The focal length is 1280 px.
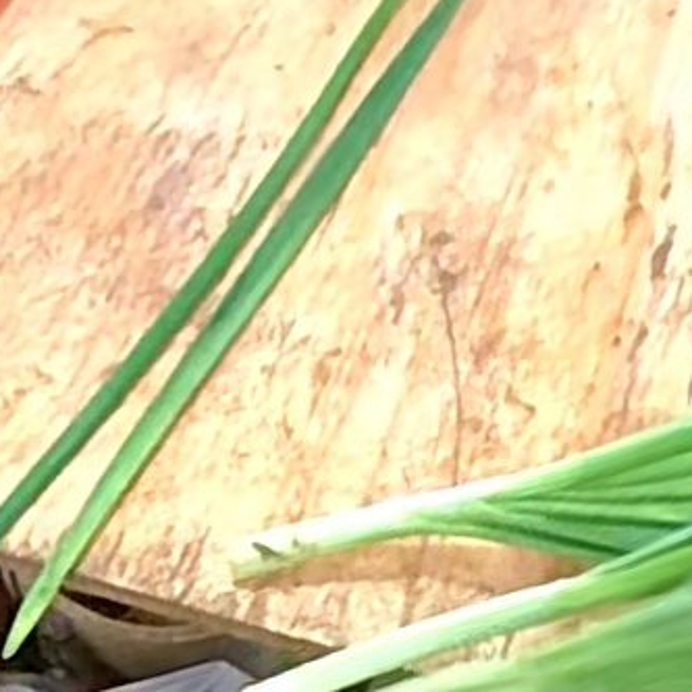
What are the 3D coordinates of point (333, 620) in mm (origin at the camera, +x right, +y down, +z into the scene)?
(-3, 60, 278)

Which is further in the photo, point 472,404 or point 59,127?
point 59,127

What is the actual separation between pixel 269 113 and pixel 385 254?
0.057 m

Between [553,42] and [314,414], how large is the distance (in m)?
0.134

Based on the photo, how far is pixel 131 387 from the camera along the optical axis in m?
0.310

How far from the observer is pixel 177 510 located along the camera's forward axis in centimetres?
29.3

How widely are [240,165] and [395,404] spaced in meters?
0.084

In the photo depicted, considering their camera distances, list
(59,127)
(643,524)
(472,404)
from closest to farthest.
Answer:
(643,524)
(472,404)
(59,127)

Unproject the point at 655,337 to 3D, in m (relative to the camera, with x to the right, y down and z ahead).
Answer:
(0.075, -0.002, 0.316)

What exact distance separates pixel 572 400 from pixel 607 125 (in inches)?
3.35

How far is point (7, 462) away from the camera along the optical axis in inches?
11.80

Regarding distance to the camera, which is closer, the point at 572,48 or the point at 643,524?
the point at 643,524

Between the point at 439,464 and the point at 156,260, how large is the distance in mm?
92

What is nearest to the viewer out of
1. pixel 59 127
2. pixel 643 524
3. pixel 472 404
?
pixel 643 524

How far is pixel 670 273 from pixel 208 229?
11.8cm

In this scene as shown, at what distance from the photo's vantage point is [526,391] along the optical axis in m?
0.308

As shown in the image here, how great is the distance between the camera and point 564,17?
37.2cm

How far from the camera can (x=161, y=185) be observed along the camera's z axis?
34.4 cm

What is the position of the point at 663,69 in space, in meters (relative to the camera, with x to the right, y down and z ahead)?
(0.087, -0.075, 0.361)

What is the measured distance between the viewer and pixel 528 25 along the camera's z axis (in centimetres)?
37.0

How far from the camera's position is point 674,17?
1.218 feet

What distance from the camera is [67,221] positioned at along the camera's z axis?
0.338 metres
